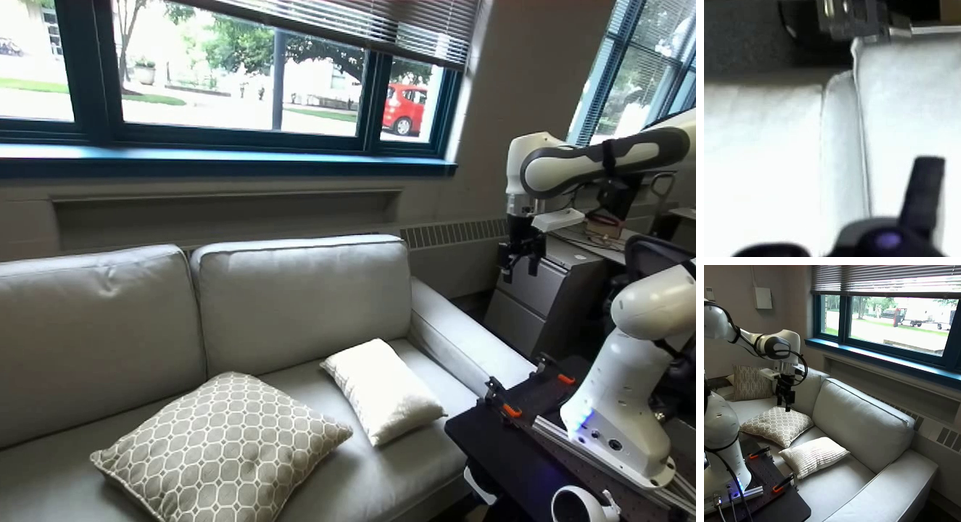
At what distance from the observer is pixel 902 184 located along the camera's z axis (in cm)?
80.9

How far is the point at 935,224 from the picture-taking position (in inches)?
5.09

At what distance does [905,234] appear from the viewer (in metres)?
0.117

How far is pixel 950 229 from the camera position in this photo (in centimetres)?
79.2

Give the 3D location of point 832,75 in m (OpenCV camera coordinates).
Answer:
(0.002, -0.066, 0.810)

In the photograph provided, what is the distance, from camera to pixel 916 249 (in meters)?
0.112

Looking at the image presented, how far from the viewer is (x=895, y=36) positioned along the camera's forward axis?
804 mm

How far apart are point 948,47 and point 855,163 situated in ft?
0.626

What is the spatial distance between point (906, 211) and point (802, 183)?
65.8cm

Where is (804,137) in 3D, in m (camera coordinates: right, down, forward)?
(-0.030, 0.011, 0.777)

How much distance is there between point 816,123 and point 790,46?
24.40 inches

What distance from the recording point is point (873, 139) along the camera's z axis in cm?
81.7

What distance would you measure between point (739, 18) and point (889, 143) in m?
0.688

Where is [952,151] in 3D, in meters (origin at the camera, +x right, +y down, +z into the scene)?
(0.148, 0.029, 0.781)

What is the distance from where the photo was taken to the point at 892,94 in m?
0.803

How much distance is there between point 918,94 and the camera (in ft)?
2.595
